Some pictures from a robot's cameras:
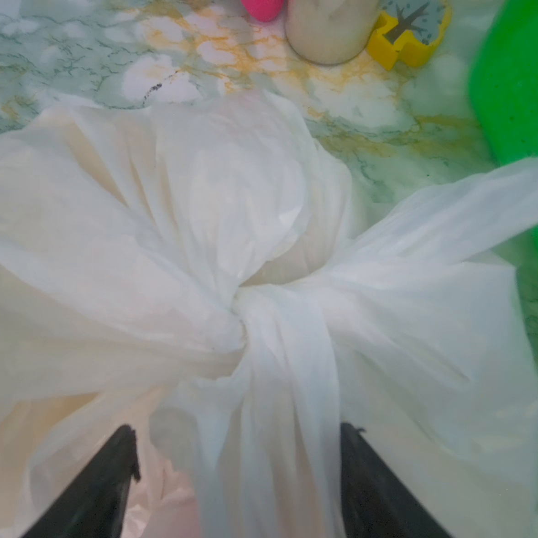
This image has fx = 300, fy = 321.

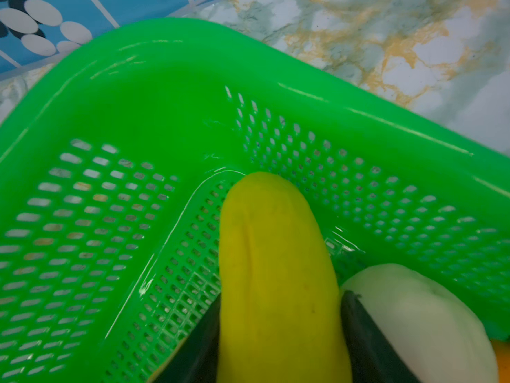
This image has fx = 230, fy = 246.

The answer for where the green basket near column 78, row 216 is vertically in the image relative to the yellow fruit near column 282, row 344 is up.
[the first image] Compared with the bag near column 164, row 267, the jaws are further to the right in the image.
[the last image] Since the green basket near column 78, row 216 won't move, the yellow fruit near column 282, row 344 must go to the left in the image to meet it.
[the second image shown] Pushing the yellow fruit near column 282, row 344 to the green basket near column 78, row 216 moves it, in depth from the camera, farther
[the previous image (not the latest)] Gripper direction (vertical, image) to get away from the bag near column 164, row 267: down.
